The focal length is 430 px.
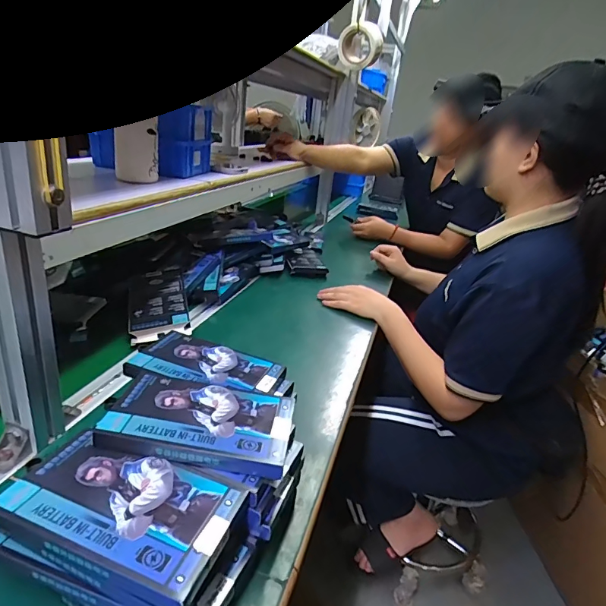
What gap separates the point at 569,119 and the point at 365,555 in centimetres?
103.0

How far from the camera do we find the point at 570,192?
71.8cm

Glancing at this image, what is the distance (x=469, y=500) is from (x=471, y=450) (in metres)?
0.156

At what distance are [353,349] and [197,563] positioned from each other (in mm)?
577

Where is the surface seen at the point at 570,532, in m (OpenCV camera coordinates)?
(0.603, 0.518, 0.961)

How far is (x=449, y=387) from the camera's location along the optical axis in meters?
0.759

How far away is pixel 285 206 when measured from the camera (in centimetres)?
245.7

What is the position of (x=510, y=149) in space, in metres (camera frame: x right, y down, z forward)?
(0.350, -0.258, 0.719)

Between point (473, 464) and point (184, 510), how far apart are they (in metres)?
0.780

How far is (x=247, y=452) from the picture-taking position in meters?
0.368

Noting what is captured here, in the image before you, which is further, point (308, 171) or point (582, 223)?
point (308, 171)

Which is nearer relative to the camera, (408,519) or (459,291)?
(459,291)

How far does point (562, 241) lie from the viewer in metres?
0.748

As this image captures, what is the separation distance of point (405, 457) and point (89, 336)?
2.289 feet

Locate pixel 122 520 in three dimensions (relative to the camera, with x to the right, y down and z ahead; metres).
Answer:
(-0.131, 0.158, 0.309)

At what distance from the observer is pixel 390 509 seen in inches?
41.35

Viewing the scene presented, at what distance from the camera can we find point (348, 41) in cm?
124.6

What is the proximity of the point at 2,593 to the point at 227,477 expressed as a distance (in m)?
0.193

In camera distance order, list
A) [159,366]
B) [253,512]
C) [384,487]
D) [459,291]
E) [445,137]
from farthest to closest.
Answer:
[445,137] > [384,487] > [459,291] > [159,366] > [253,512]

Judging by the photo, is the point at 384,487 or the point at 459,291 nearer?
the point at 459,291

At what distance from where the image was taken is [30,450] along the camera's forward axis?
452 mm

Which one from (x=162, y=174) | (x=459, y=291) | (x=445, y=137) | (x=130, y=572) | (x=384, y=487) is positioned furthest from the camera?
(x=445, y=137)

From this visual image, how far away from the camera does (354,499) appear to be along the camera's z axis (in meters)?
1.048
